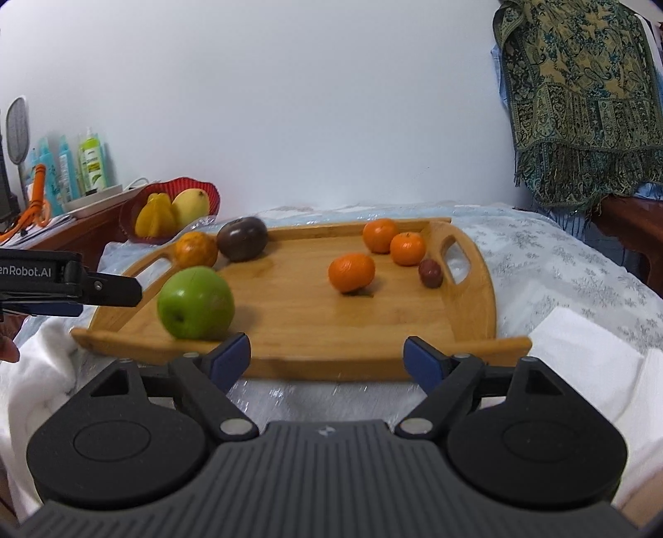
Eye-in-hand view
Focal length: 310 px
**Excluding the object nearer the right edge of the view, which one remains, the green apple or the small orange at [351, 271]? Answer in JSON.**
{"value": "the green apple"}

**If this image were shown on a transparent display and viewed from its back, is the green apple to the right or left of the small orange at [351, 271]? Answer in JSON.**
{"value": "right"}

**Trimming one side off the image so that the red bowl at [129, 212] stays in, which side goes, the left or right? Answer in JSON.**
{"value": "right"}

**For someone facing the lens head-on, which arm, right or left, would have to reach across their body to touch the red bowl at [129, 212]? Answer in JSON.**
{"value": "left"}

